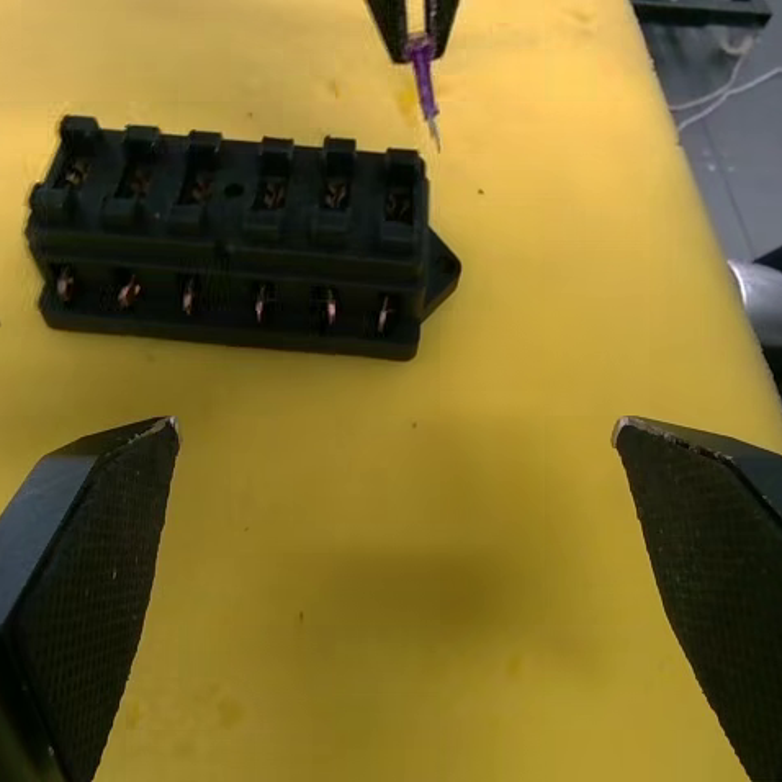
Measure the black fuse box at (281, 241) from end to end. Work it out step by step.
True size ≈ 9.6 cm
Edge pixels: (30, 218), (456, 257)
Apparent size = √((456 − 30)² + (257 − 218)²) = 428 px
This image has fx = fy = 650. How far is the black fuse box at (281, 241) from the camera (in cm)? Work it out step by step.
Distance = focal length × true size / apparent size = 650 × 9.6 / 428 = 14.6 cm
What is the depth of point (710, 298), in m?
0.16
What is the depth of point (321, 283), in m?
0.14
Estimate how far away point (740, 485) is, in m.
0.07
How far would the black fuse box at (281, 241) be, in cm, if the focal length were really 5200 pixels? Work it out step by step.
Distance = focal length × true size / apparent size = 5200 × 9.6 / 428 = 116.6 cm
